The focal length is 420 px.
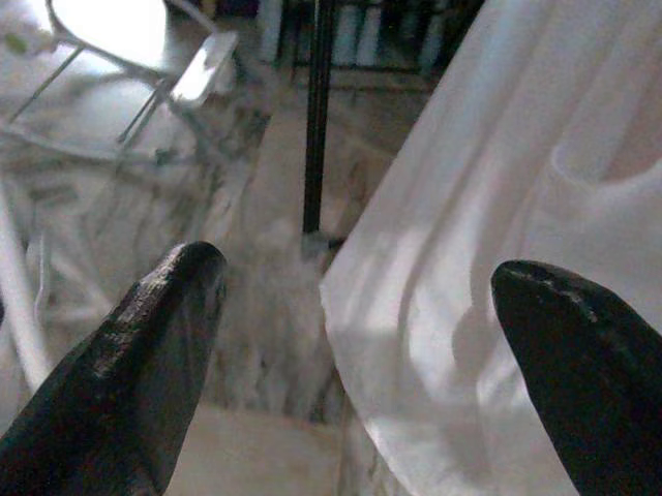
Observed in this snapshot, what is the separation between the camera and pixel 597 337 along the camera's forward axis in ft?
0.223

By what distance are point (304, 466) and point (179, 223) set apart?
532mm

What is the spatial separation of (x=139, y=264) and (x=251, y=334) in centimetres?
26.5

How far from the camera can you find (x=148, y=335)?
0.064m

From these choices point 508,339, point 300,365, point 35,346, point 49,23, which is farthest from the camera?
point 49,23

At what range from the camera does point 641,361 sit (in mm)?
62

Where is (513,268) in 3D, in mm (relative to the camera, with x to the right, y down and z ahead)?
(40, 5, 94)

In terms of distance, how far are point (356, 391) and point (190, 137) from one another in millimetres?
706

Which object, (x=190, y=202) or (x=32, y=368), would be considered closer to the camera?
(x=32, y=368)

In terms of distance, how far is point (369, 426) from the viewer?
0.673 metres

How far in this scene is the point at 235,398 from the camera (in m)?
0.699

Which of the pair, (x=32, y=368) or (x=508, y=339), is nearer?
(x=508, y=339)

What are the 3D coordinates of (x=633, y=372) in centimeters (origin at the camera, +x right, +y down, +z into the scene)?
(4.4, 1.8, 6.1)

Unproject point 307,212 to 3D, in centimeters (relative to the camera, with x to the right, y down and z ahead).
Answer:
(-5.2, -6.7, 81.5)

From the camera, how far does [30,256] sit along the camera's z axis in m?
0.354

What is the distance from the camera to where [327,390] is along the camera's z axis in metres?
0.732

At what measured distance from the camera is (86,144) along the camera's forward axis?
962 millimetres

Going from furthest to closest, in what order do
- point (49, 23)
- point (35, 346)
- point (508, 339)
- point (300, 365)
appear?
point (49, 23) > point (300, 365) > point (35, 346) > point (508, 339)

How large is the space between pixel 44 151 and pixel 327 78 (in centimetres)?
67.0

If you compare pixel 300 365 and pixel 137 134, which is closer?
pixel 300 365

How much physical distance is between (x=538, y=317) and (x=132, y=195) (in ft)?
3.133

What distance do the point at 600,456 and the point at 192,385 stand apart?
71 millimetres

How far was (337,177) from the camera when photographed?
1.041m
